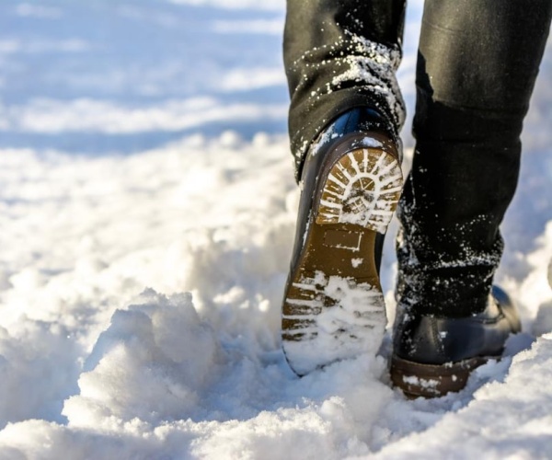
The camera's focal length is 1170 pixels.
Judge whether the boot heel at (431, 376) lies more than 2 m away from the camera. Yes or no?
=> No.
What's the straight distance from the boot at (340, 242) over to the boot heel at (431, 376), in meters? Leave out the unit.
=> 0.20
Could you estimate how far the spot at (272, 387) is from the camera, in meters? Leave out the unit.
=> 1.29
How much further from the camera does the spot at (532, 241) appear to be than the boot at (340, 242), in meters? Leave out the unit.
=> 0.45
